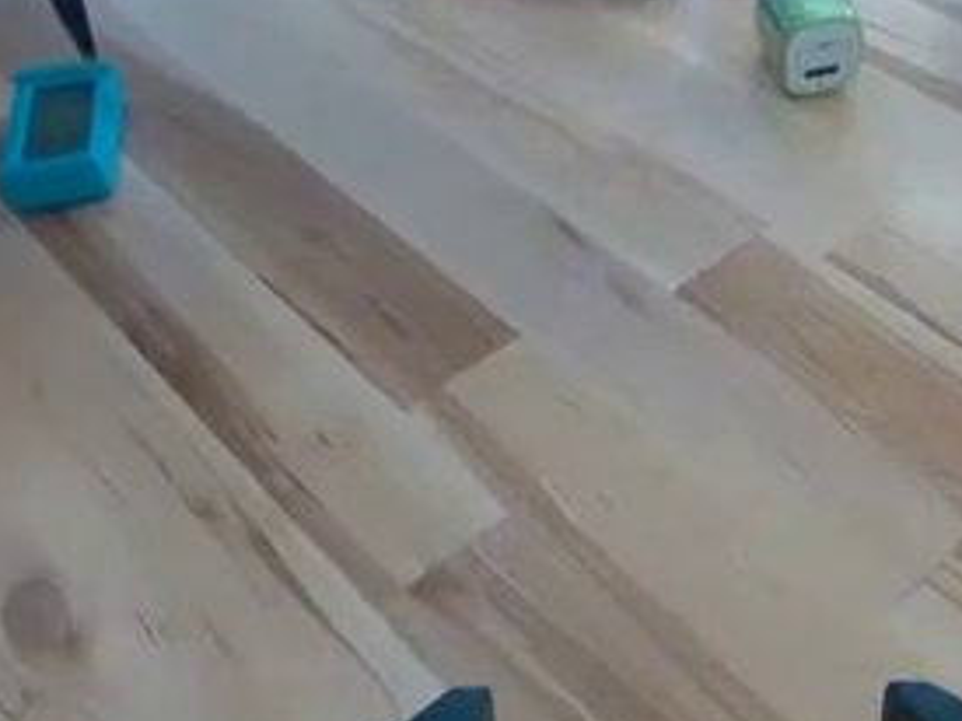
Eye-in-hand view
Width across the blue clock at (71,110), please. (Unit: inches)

1.5 inches

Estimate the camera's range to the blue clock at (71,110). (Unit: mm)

400 millimeters

